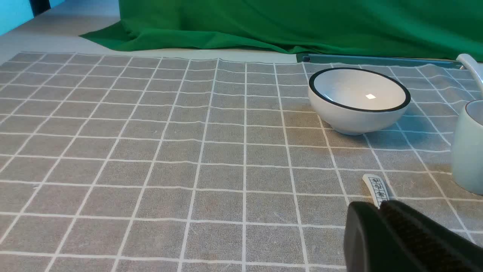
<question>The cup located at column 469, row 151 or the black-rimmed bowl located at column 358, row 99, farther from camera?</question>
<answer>The black-rimmed bowl.</answer>
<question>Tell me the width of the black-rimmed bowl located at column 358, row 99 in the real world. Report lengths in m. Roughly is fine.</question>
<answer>About 0.11 m.</answer>
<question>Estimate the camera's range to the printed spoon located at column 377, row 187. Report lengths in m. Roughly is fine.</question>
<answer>About 0.33 m.</answer>
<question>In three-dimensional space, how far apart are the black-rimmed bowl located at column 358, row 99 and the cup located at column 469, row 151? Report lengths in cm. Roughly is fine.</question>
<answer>About 15 cm.</answer>
